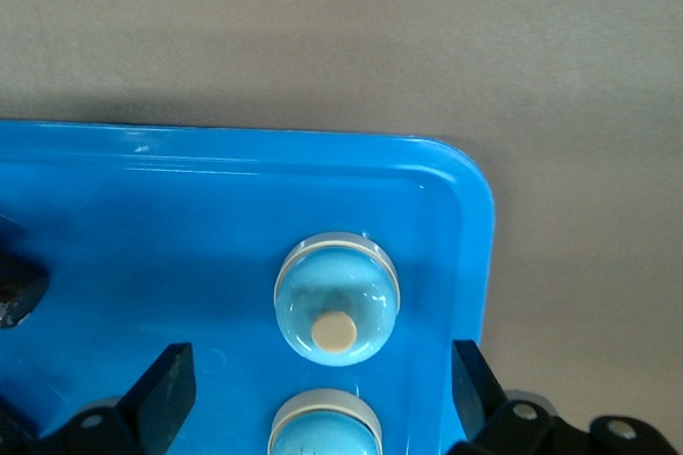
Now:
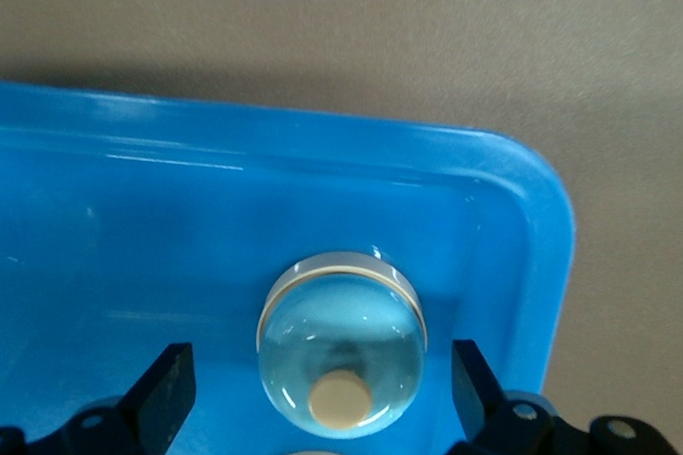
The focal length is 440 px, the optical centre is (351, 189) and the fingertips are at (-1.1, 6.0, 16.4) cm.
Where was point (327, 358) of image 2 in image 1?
[324, 303]
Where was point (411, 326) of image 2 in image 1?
[384, 281]
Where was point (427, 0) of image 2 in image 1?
[384, 46]
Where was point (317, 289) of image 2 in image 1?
[316, 257]
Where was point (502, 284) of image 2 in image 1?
[448, 248]
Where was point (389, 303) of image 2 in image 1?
[368, 266]
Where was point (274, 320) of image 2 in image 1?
[286, 281]
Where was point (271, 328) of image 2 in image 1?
[284, 287]
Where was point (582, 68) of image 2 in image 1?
[501, 87]
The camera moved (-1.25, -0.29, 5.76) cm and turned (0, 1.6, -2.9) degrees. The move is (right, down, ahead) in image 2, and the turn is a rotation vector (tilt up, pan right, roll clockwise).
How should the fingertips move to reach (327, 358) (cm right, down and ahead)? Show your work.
In image 1: (324, 303)
Lens distortion: small
With the camera's turn undone = (324, 303) rotated by (0, -1.6, 2.9) degrees = (306, 301)
Parallax in y = 301 − 358 = -57 px
Pixels from centre = 301 − 189 = 112 px
Depth = (focal length × move down − pixels from centre × move ahead) / parallax = (440 × (-0.29) − 112 × 5.76) / (-57) = (-127.6 − 645.12) / (-57) = -772.72 / (-57) = 13.6 cm
Right of the camera = (x − centre x) × depth / focal length = (327 − 351) × 13.6 / 440 = -0.7 cm
Down from the camera = (y − centre y) × depth / focal length = (358 − 189) × 13.6 / 440 = 5.2 cm
From the fingertips = (right, down, depth) − fingertips = (-0.7, 5.2, 13.6) − (-1.1, 6.0, 16.4) = (0.4, -0.8, -2.8) cm
Would closing now pinch that exact spot? maybe
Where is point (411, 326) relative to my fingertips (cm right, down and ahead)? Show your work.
In image 1: (384, 281)
Lens distortion: small
With the camera's turn undone = (384, 281) rotated by (0, -1.6, 2.9) degrees = (367, 282)
Parallax in x = 367 − 411 = -44 px
Pixels from centre = 367 − 351 = 16 px
Depth = (focal length × move right − pixels from centre × move ahead) / parallax = (440 × (-1.25) − 16 × 5.76) / (-44) = (-550 − 92.16) / (-44) = -642.16 / (-44) = 14.6 cm
Right of the camera = (x − centre x) × depth / focal length = (411 − 351) × 14.6 / 440 = 2.0 cm
Down from the camera = (y − centre y) × depth / focal length = (326 − 189) × 14.6 / 440 = 4.5 cm
From the fingertips = (right, down, depth) − fingertips = (2.0, 4.5, 14.6) − (-1.1, 6.0, 16.4) = (3.1, -1.5, -1.8) cm
Would closing now pinch that exact spot? maybe
